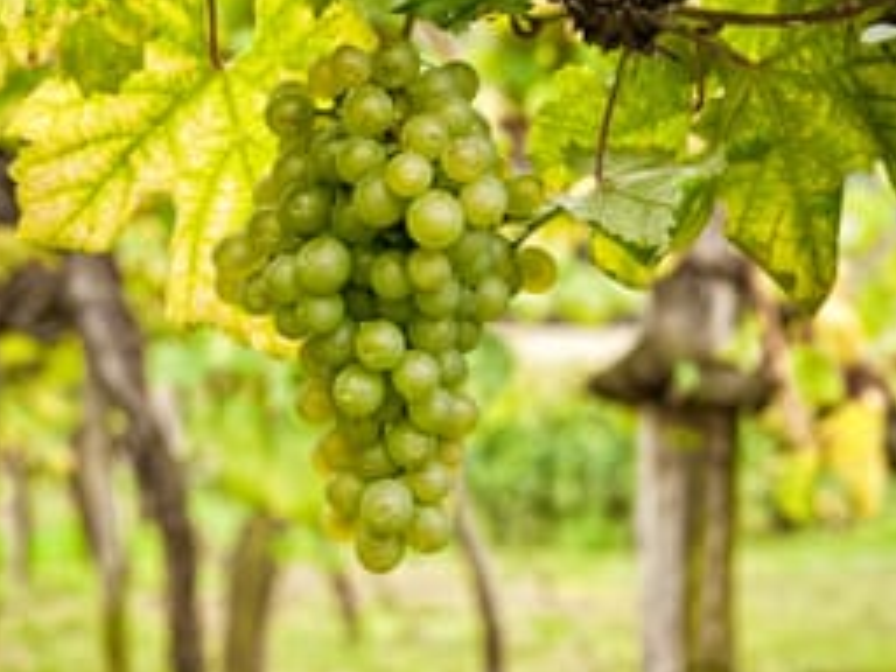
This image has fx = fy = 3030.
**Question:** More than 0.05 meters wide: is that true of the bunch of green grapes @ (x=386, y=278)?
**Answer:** Yes

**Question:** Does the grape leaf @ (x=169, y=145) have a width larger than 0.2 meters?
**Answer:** No

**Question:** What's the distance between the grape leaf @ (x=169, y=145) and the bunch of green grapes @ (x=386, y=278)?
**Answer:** 0.139 meters

